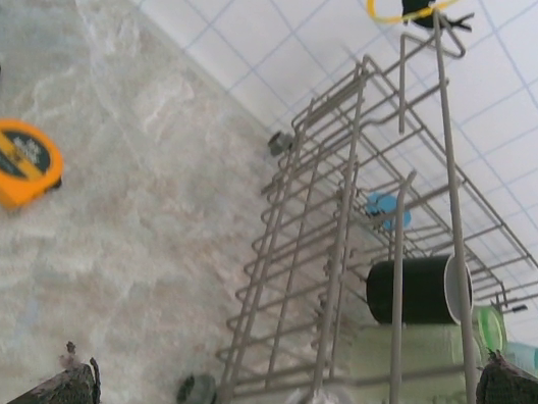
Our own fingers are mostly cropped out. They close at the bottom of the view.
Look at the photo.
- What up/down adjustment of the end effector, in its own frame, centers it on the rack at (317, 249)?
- 16.5 centimeters down
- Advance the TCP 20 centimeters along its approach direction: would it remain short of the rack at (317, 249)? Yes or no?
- Yes
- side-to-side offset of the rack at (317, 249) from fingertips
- 4.1 centimeters right
